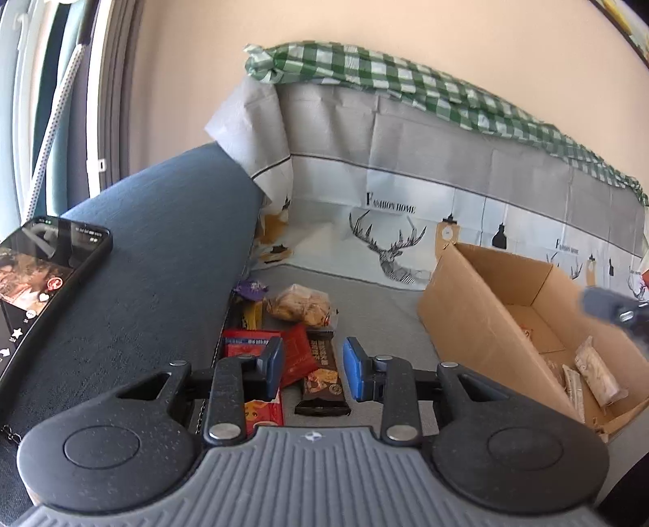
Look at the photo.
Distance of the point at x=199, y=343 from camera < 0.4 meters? Yes
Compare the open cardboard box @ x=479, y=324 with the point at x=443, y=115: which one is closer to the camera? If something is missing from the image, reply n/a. The open cardboard box @ x=479, y=324
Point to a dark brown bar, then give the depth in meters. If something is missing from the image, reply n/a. x=324, y=377, 0.312 meters
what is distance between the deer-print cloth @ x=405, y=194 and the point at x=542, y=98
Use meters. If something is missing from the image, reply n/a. 0.641 meters
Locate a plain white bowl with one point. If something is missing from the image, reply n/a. n/a
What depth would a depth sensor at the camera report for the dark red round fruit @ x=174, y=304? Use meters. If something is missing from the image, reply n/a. n/a
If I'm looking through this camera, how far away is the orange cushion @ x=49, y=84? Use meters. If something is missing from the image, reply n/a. n/a
